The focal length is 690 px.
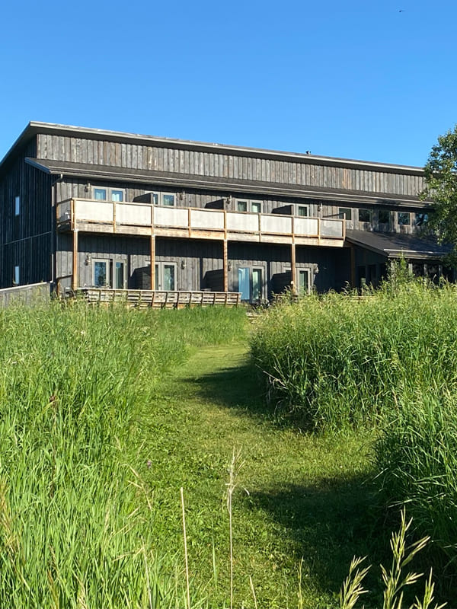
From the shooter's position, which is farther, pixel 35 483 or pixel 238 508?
pixel 238 508

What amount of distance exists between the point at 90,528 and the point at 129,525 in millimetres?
453

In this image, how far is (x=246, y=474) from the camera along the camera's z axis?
304 inches

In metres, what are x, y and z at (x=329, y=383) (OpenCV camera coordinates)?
(1.38, 1.08, 9.38)

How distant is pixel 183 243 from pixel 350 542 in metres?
24.3

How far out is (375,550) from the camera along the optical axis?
6.01 meters

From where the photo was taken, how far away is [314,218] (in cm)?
3092

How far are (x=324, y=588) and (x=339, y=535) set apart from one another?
98 centimetres

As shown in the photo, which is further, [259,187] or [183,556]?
[259,187]

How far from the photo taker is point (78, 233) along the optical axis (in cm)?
2716

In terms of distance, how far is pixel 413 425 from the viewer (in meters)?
6.26

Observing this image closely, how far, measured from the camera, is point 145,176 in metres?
28.6

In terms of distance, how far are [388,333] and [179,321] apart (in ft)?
37.8

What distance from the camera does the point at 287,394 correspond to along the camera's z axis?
1030 centimetres

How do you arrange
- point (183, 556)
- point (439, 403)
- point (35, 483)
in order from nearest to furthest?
1. point (35, 483)
2. point (183, 556)
3. point (439, 403)

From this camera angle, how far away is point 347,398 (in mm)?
9172

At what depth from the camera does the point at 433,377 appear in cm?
902

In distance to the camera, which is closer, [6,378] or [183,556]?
[183,556]

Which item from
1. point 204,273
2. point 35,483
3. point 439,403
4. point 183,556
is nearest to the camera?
point 35,483

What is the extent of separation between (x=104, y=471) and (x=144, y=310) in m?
11.0

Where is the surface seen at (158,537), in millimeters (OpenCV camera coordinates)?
(-562, 1884, 5547)

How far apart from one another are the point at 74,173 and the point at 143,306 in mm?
7227

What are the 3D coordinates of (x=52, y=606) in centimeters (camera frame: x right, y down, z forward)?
(-63, 109, 247)
